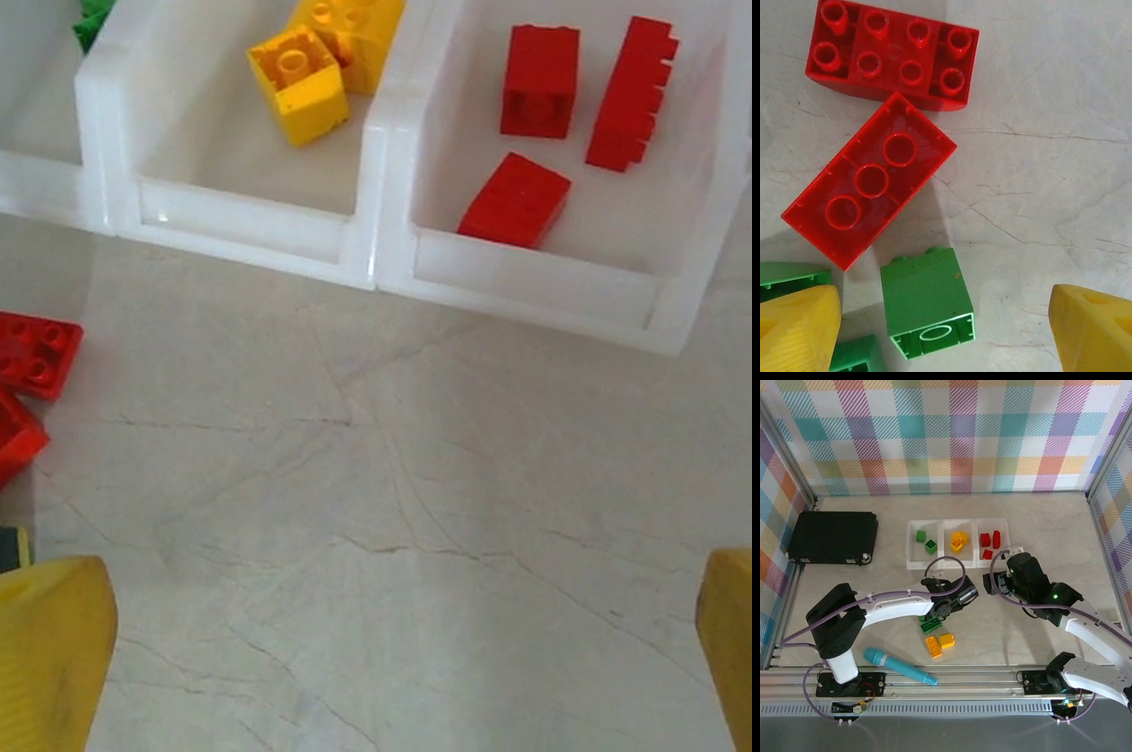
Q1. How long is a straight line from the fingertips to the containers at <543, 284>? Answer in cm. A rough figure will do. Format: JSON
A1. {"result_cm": 18}

